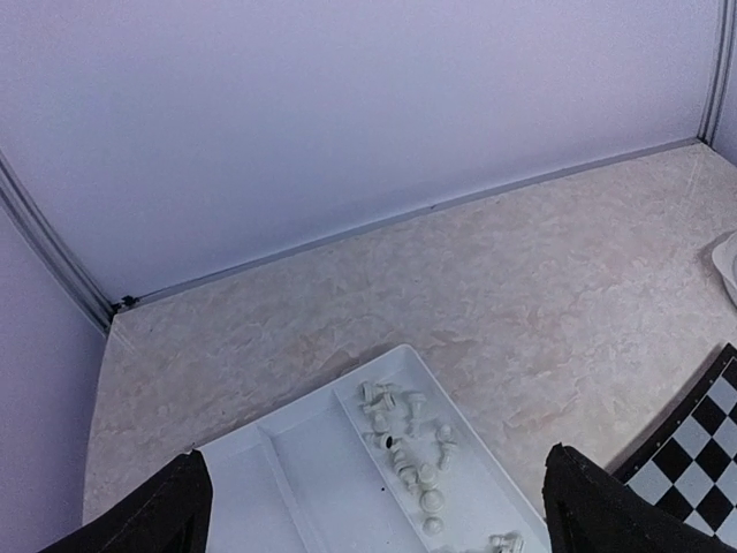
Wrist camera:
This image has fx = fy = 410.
Forward distance along the approach axis, fingertips to the white tray @ [301, 483], in millimetres? No need to be exact. -> 153 mm
can u tell if the white tray @ [301, 483] is left or right of gripper -> left
Along the gripper frame's vertical axis, how far is the white tray @ [301, 483] from where the gripper points, in millimetres? No need to be exact. -> down by 223 mm
